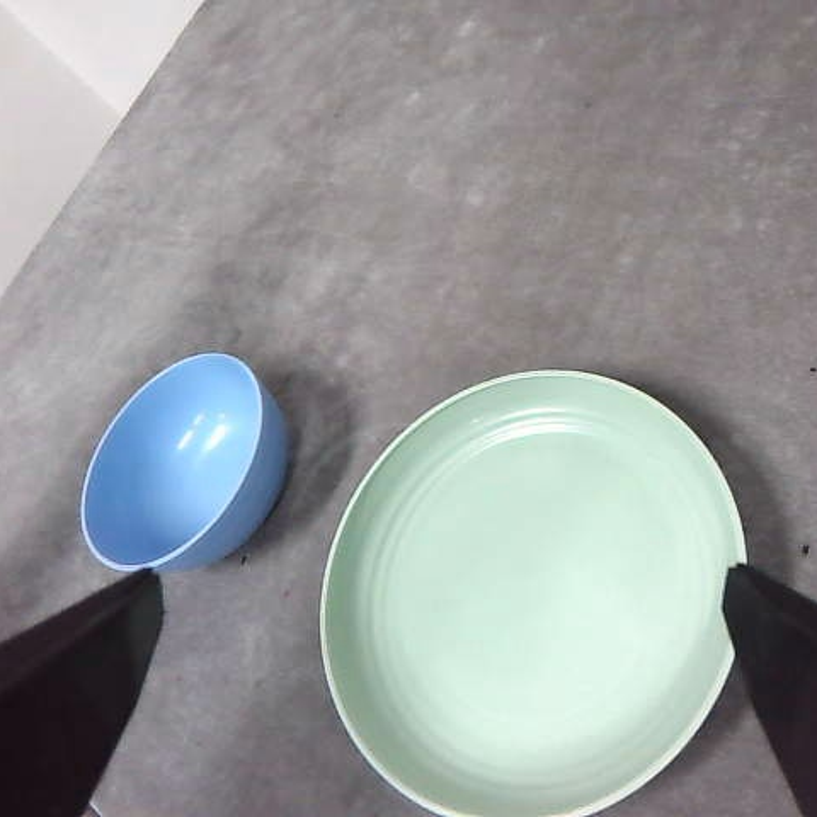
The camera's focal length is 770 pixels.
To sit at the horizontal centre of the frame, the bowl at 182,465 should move right.
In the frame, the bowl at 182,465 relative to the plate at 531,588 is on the left.
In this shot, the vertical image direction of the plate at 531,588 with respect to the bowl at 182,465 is down.
